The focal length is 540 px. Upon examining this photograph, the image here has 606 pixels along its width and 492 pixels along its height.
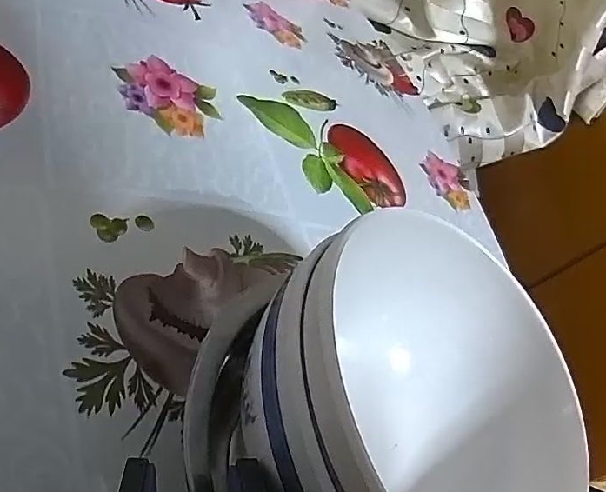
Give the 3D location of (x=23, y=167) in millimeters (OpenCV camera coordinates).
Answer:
(-98, -32, 174)

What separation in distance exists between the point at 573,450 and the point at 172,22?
0.955ft

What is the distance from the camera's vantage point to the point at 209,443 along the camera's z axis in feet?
0.427

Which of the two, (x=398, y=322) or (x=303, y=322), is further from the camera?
(x=398, y=322)

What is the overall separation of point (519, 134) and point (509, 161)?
438 mm

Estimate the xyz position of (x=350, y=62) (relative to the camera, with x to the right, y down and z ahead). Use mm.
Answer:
(45, -155, 432)

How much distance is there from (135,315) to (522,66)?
0.689 metres

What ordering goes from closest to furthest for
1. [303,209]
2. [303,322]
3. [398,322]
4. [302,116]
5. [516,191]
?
[303,322] < [398,322] < [303,209] < [302,116] < [516,191]

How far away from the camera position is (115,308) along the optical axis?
16.9cm

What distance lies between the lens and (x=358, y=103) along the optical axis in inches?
15.37

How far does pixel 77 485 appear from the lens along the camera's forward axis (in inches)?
5.12

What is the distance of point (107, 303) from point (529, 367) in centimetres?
14.6

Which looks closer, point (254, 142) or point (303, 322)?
point (303, 322)

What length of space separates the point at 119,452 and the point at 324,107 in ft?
0.868

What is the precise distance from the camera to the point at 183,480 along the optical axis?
0.502 ft

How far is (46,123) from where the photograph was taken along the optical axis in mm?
191

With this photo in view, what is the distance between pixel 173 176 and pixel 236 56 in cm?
12.7

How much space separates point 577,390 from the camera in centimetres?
91.1

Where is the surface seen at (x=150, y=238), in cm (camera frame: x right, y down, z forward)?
(-5.7, -0.3, 19.5)

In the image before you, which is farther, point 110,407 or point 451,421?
point 451,421

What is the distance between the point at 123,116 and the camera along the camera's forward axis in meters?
0.221

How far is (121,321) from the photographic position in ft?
0.552

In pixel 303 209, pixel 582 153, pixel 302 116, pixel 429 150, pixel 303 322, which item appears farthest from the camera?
pixel 582 153
